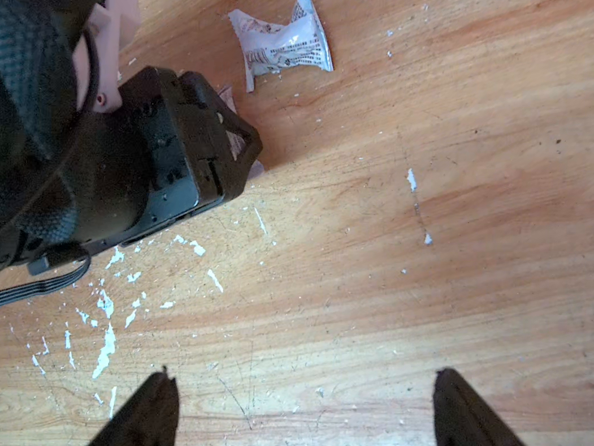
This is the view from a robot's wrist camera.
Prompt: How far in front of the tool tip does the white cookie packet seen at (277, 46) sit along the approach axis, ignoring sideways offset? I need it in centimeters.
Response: 20

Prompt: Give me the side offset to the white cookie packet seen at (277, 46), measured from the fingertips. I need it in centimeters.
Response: 2 to the left

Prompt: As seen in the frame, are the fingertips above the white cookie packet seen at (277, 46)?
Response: no

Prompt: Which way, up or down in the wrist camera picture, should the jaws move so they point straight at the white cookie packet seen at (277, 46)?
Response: up

